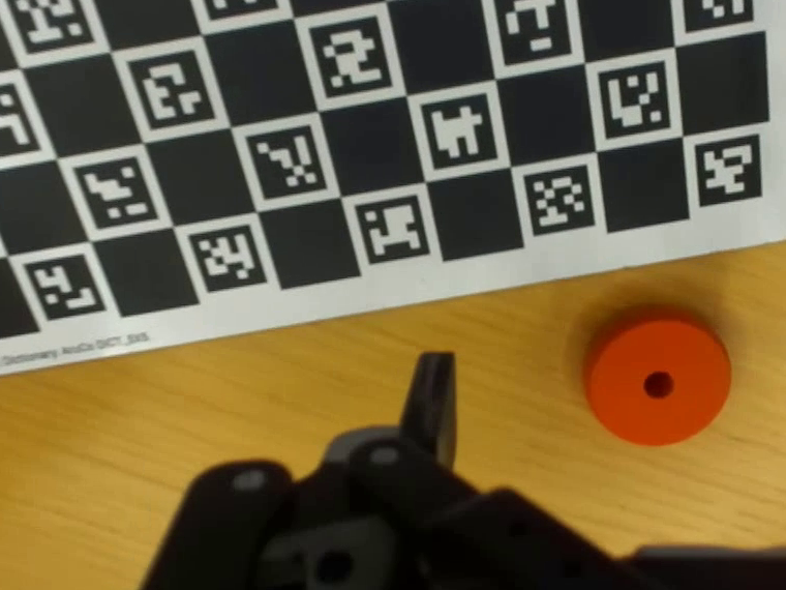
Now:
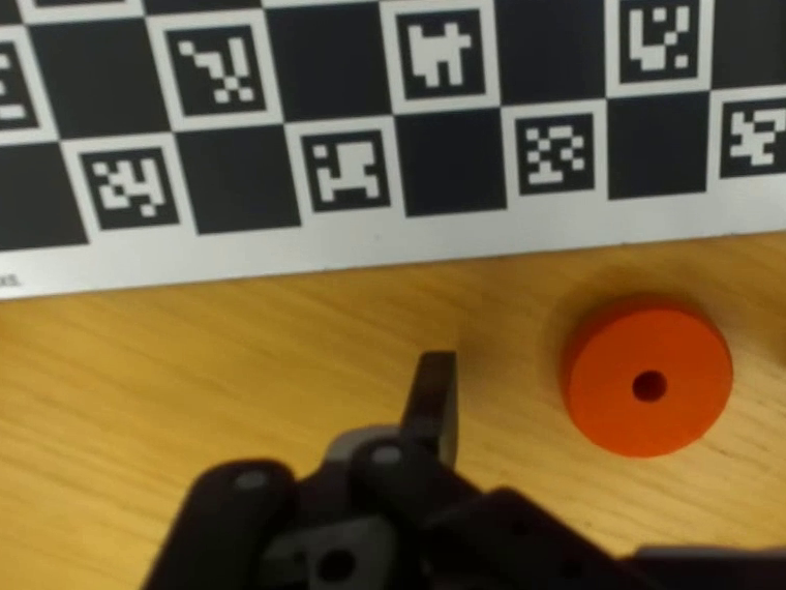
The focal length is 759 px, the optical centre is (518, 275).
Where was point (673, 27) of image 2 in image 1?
[645, 89]
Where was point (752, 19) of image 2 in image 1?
[710, 76]
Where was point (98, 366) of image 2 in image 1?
[212, 399]
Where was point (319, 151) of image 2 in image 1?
[369, 216]
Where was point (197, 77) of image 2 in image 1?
[272, 168]
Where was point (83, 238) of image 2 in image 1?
[194, 300]
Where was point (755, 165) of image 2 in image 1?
[729, 193]
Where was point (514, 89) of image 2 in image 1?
[520, 152]
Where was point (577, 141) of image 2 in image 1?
[576, 188]
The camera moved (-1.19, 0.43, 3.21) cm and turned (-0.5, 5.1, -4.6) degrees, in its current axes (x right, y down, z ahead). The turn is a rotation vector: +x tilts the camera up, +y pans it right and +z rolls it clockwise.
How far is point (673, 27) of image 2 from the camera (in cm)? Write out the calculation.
Match in image 1: (645, 89)
Lens distortion: small
Corrected for the turn = (645, 89) rotated by (0.5, -5.1, 4.6) degrees = (591, 92)
Disparity in x = 591 - 673 = -82 px
Pixels from centre = 591 - 518 = 73 px
Depth = (focal length * move right - pixels from centre * move ahead) / disparity = (759 * (-1.19) - 73 * 3.21) / (-82) = (-903.21 - 234.33) / (-82) = -1137.54 / (-82) = 13.9 cm
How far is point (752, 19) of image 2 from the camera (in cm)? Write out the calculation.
Match in image 1: (710, 76)
Lens distortion: small
Corrected for the turn = (710, 76) rotated by (0.5, -5.1, 4.6) degrees = (655, 86)
Disparity in x = 655 - 752 = -97 px
Pixels from centre = 655 - 518 = 137 px
Depth = (focal length * move right - pixels from centre * move ahead) / disparity = (759 * (-1.19) - 137 * 3.21) / (-97) = (-903.21 - 439.77) / (-97) = -1342.98 / (-97) = 13.8 cm
